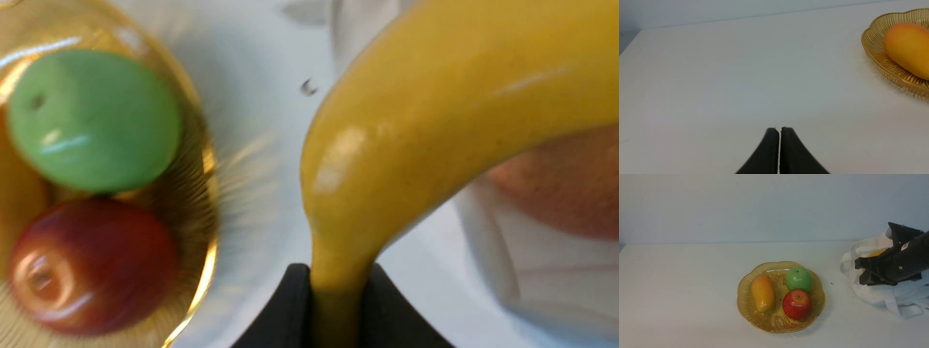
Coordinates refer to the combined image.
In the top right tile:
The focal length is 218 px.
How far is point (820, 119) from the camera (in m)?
0.298
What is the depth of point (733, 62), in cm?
42.5
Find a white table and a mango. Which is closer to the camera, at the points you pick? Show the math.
White table: pixel (715, 84), depth ≈ 37.6 cm
Mango: pixel (910, 48), depth ≈ 31.2 cm
Compare the depths: 31.2 < 37.6
Closer: mango
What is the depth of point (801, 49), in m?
0.437
